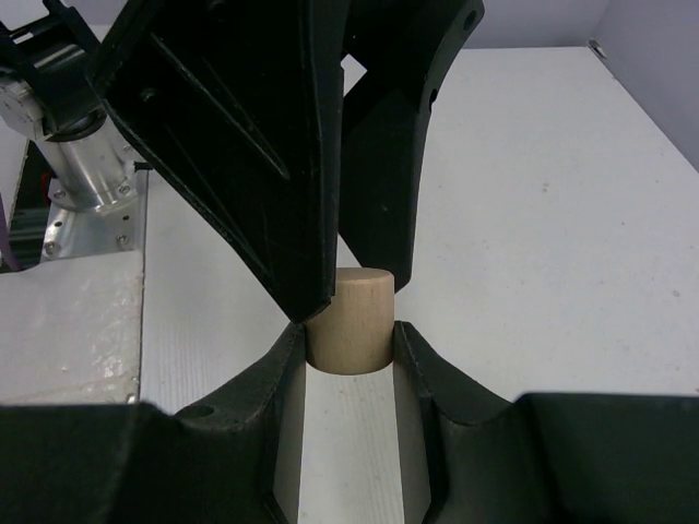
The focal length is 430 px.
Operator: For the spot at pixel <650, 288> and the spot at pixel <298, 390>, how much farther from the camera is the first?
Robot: 33.1 centimeters
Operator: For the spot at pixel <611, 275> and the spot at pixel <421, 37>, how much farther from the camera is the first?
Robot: 27.0 centimeters
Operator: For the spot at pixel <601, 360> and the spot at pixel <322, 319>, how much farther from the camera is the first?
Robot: 24.9 centimeters
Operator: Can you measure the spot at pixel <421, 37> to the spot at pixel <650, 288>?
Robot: 39.4 centimeters
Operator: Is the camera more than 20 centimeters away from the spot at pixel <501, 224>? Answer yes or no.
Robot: yes
